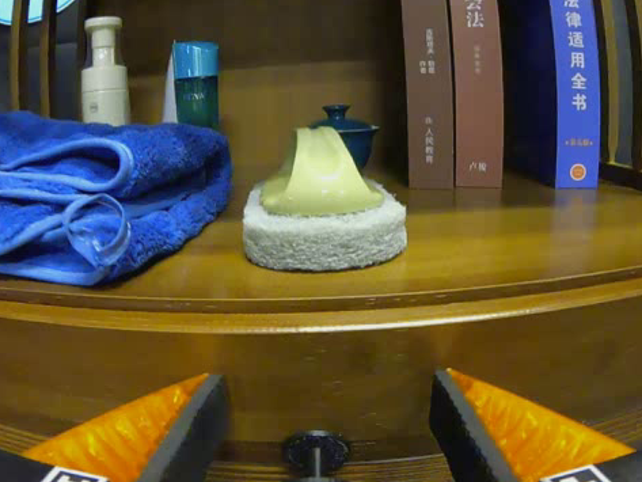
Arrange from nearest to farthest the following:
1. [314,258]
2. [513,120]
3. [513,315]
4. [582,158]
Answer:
[513,315], [314,258], [582,158], [513,120]

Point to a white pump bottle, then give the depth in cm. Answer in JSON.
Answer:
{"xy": [105, 71], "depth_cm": 32.6}

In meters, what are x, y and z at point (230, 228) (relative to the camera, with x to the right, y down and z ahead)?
(-0.051, -0.007, 0.247)

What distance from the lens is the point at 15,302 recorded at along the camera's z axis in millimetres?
152

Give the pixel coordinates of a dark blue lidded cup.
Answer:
[345, 133]

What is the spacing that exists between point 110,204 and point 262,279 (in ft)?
0.227

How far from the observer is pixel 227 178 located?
0.987 feet

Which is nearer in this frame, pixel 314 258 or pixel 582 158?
pixel 314 258

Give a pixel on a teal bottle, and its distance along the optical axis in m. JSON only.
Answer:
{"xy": [196, 83], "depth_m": 0.328}

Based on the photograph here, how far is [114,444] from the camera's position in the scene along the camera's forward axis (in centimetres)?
9.5

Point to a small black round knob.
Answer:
[316, 478]

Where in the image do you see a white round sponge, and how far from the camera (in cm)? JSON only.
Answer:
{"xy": [323, 224], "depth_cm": 17.8}

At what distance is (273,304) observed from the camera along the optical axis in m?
0.150

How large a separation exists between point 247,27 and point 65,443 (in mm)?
464

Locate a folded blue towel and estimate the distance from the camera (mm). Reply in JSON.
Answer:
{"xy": [57, 197], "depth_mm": 161}

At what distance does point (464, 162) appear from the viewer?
32.5cm

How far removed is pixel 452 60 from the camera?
0.300 meters

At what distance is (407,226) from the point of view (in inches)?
9.37

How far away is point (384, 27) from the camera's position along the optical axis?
0.423m

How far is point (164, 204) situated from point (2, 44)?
0.863 feet

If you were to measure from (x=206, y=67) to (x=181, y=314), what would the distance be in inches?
10.29

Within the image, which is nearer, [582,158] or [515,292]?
[515,292]

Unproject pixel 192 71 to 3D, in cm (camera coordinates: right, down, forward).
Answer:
(-10.5, -15.5, 32.3)
